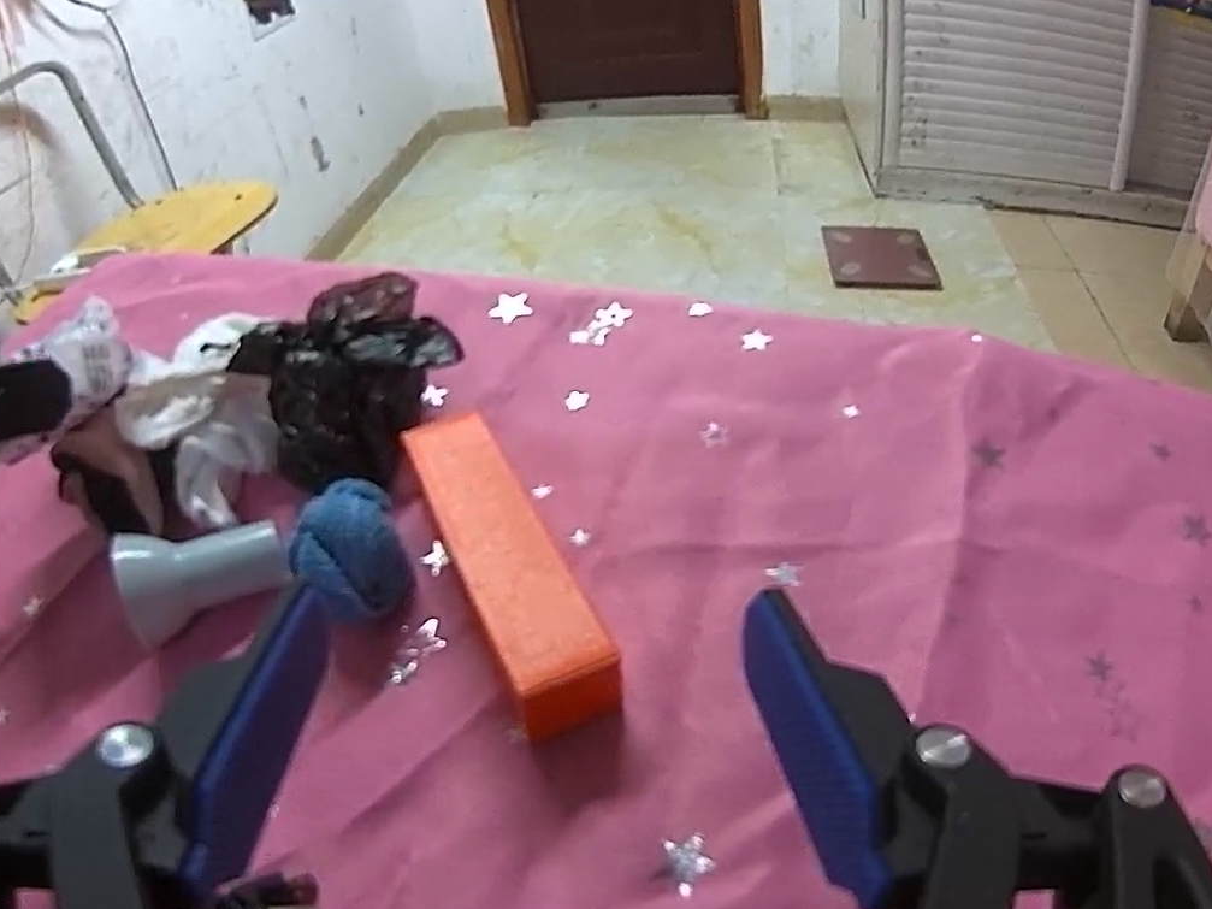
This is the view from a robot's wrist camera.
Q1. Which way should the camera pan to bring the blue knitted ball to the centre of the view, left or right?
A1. Left.

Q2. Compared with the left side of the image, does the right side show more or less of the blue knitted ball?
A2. Less.

